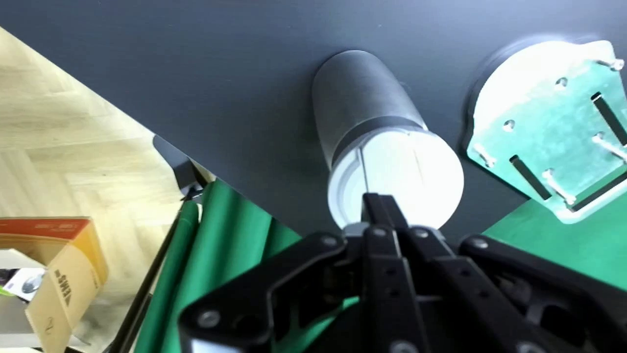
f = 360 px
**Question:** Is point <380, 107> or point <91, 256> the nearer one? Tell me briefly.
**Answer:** Point <380, 107> is closer to the camera.

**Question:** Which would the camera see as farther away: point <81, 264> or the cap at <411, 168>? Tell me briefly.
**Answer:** Point <81, 264>, it's more distant.

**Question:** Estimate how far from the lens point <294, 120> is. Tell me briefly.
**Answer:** It's about 17.9 in away.

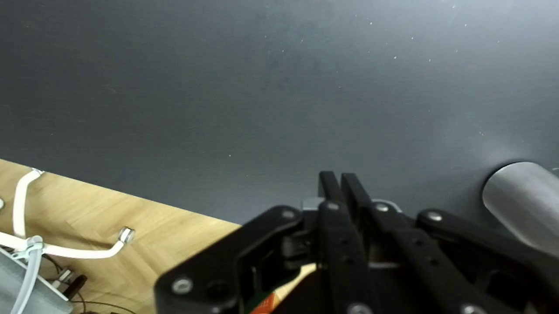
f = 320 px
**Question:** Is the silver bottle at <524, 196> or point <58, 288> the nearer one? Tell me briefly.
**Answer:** The silver bottle at <524, 196> is closer to the camera.

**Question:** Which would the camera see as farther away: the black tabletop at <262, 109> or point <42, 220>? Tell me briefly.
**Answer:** Point <42, 220>, it's more distant.

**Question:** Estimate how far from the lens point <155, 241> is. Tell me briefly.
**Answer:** It's about 62.3 in away.

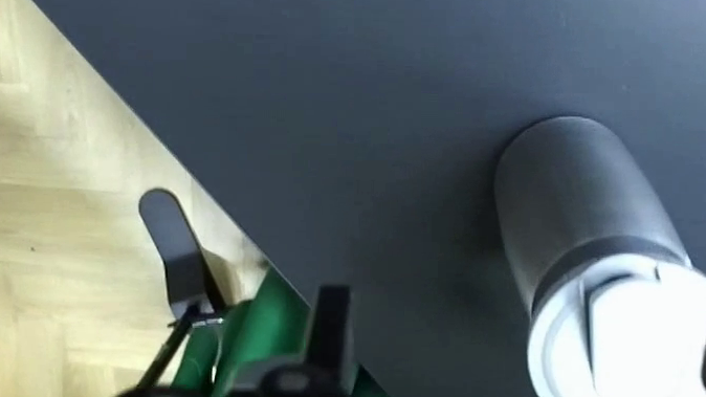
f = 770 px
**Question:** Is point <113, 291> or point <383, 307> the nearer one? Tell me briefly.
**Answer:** Point <383, 307> is closer to the camera.

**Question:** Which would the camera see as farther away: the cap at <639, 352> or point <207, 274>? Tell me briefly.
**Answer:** Point <207, 274>, it's more distant.

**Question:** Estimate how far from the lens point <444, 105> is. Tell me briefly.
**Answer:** It's about 20.9 in away.

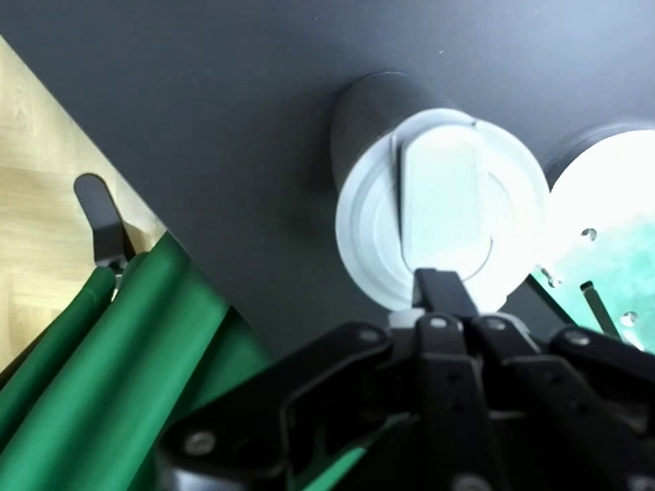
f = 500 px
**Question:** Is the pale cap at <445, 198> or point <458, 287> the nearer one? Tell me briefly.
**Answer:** Point <458, 287> is closer to the camera.

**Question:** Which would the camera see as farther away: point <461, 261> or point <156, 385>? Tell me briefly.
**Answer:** Point <156, 385>, it's more distant.

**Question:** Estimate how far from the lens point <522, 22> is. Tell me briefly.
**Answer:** It's about 15.1 in away.

